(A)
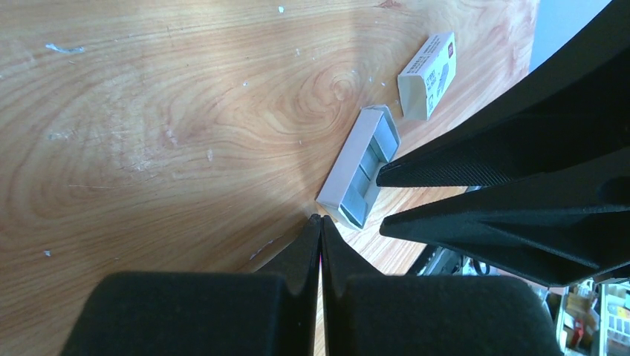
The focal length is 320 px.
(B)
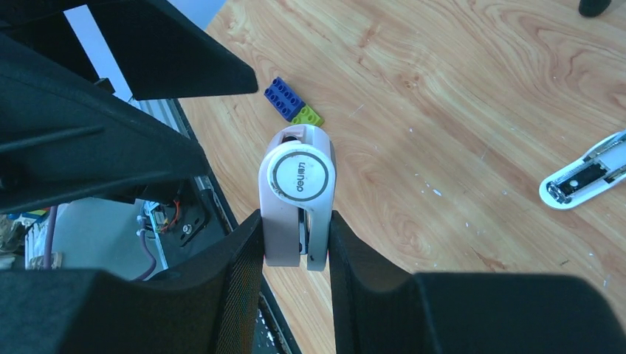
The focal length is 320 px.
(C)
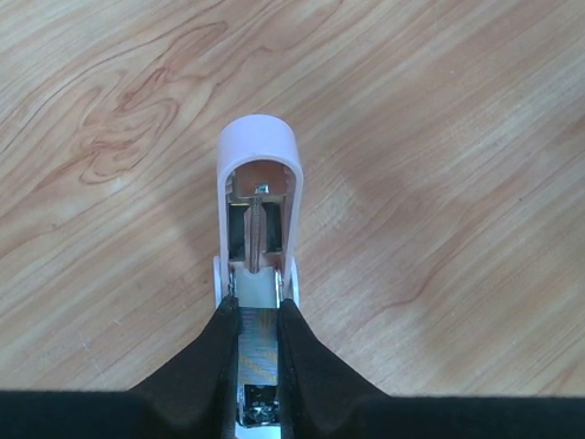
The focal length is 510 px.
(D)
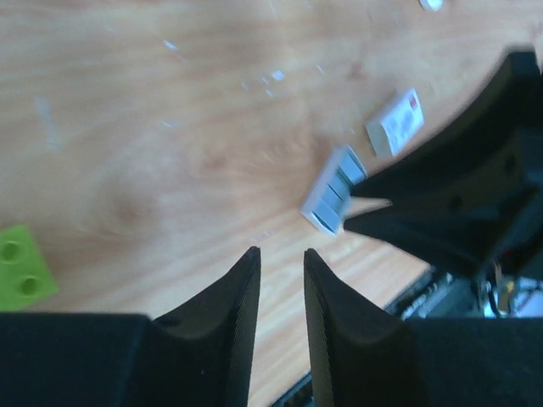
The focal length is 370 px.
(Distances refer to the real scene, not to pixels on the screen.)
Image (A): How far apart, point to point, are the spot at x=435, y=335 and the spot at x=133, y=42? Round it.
That's roughly 9 cm.
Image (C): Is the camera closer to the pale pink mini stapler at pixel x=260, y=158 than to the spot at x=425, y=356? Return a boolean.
true
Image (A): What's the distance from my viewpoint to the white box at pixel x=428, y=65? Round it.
It's roughly 18 cm from the lens.
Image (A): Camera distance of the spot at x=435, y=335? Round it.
Maybe 3 cm.
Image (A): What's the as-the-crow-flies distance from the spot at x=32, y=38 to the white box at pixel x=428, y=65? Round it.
My estimate is 17 cm.
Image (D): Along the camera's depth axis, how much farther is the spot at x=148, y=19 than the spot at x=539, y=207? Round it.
The gap is 4 cm.
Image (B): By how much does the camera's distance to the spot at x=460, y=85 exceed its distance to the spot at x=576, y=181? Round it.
Roughly 8 cm farther from the camera.
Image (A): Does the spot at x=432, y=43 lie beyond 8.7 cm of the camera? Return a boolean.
true
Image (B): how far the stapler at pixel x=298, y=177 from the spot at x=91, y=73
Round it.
It's about 14 cm.
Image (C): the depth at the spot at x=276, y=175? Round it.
I'd say 14 cm.
